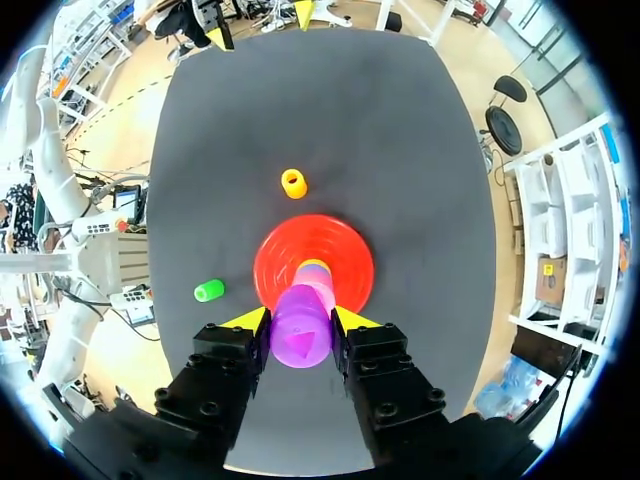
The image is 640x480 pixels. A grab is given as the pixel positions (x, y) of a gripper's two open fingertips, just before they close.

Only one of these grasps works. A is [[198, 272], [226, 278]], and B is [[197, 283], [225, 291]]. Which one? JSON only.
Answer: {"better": "B", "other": "slips"}

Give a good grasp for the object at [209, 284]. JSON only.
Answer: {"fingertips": [[206, 275], [218, 304]]}

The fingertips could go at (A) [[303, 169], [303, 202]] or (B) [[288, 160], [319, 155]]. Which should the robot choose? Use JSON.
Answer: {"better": "A", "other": "misses"}

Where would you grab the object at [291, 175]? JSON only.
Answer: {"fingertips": [[279, 194], [311, 179]]}

